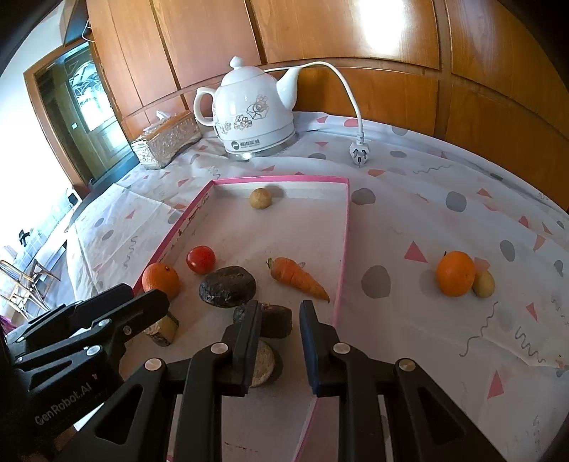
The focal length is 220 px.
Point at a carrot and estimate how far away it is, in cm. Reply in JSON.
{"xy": [297, 278], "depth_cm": 17.7}
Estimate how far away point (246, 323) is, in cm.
9.5
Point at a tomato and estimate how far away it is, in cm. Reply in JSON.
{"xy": [201, 259], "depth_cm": 20.2}
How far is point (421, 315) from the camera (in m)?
0.150
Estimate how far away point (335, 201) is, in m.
0.246
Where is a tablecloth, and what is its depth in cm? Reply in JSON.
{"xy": [427, 220], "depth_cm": 20.7}
